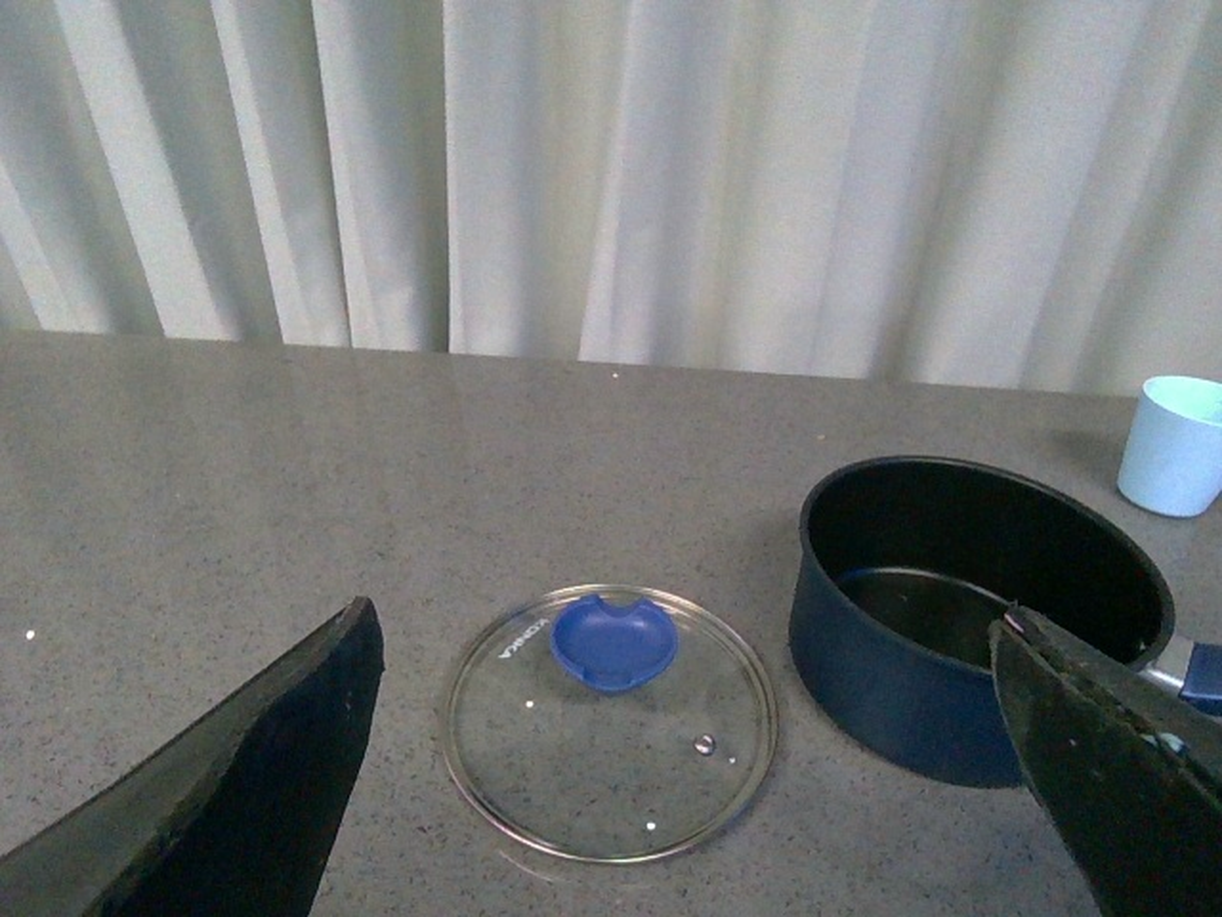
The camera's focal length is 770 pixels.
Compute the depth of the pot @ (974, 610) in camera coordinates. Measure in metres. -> Approx. 0.455 metres.
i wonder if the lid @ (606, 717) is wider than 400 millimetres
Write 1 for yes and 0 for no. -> 0
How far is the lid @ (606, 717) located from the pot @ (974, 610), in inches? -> Approx. 9.3 inches.
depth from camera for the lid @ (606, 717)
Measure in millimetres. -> Approx. 383 millimetres.
